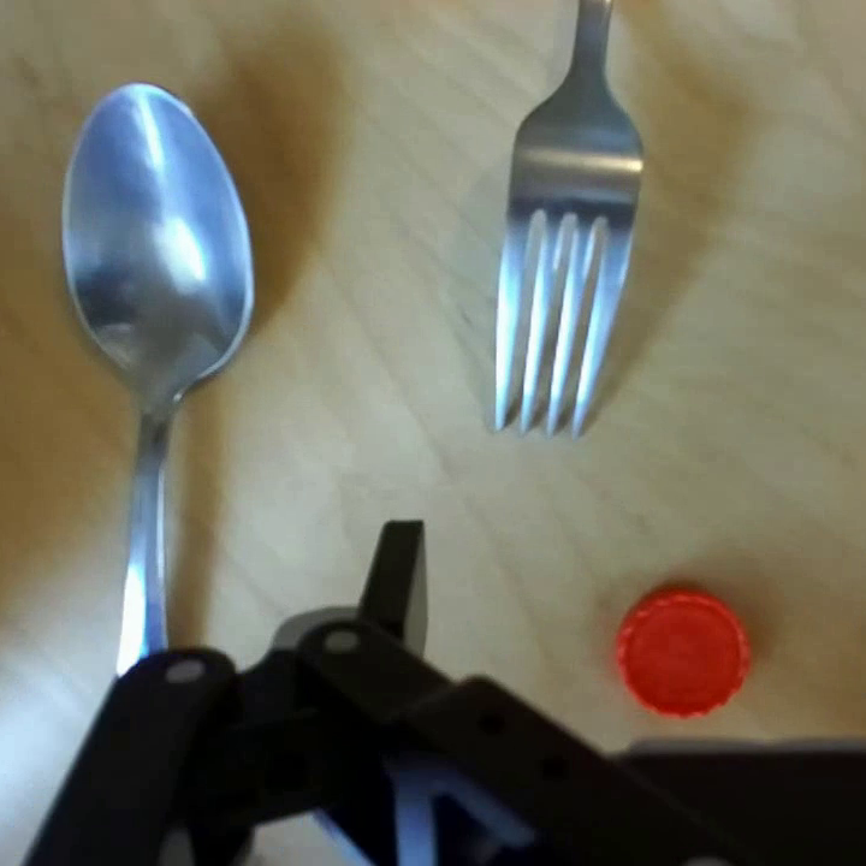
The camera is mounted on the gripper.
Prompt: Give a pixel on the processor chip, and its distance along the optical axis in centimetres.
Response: not found

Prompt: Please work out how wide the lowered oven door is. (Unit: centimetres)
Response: not in frame

